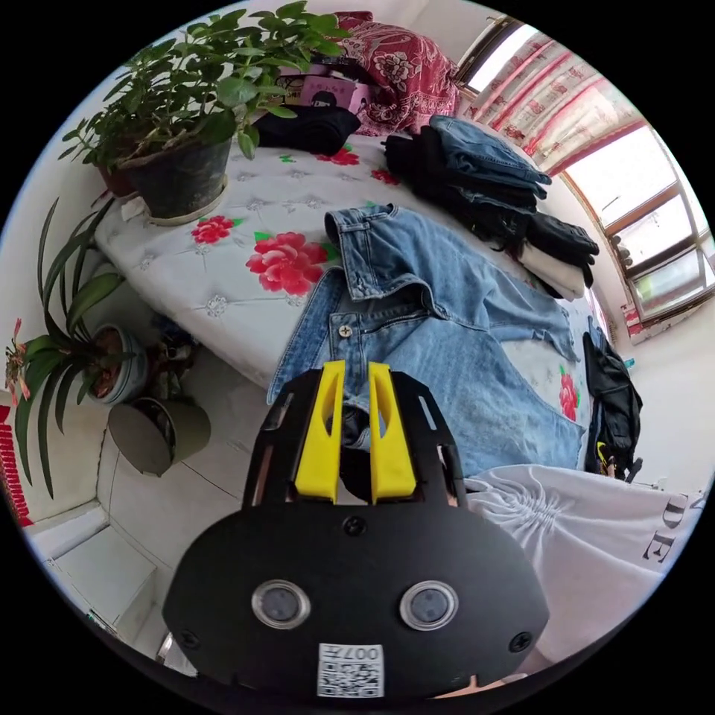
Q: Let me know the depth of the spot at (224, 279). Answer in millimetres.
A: 244 mm
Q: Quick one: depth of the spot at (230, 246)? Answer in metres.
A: 0.257 m
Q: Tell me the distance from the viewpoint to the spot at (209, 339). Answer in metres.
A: 0.247 m
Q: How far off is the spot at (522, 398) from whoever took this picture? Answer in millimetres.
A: 362 mm
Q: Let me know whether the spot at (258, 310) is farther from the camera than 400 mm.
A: Nope
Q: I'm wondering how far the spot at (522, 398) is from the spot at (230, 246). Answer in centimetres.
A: 60.9 cm
